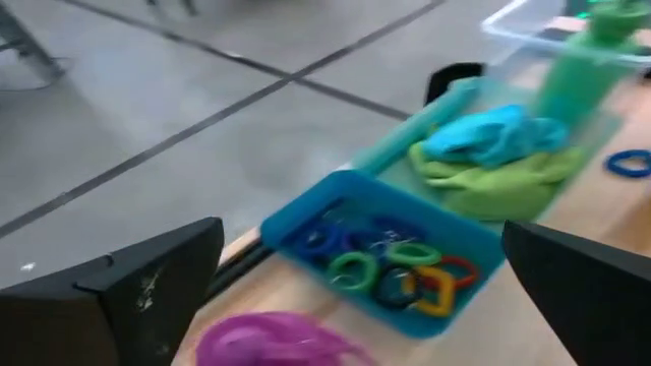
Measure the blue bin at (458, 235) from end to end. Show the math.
True size ≈ 21.6 cm
Opposite edges: (296, 199), (473, 295)
Size in the image = √((473 - 296)² + (295 - 199)²) = 201 px
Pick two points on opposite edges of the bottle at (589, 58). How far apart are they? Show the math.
True size ≈ 7.3 cm
Opposite edges: (566, 40), (616, 80)
Size in the image = √((616 - 566)² + (80 - 40)²) = 64 px
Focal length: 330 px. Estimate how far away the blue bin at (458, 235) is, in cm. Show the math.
Depth = focal length · true size / size in the image = 330 · 21.6 / 201 = 35.5 cm
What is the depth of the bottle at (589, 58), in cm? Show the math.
Depth = focal length · true size / size in the image = 330 · 7.3 / 64 = 37.6 cm
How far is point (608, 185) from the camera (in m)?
0.44
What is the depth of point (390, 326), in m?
0.35
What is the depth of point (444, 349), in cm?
33.9
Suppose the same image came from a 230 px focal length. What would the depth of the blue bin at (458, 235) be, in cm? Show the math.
Depth = focal length · true size / size in the image = 230 · 21.6 / 201 = 24.7 cm
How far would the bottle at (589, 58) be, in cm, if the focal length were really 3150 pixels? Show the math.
Depth = focal length · true size / size in the image = 3150 · 7.3 / 64 = 359.3 cm
